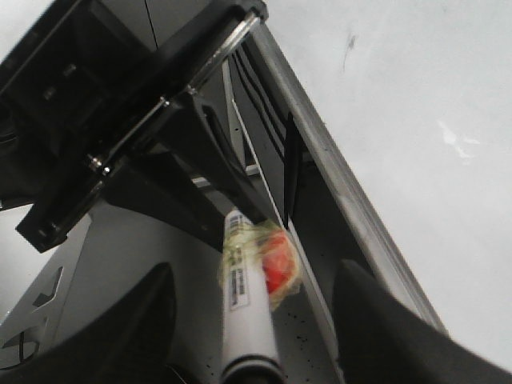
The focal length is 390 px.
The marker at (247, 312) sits 0.4 in from the gripper's fingertips.
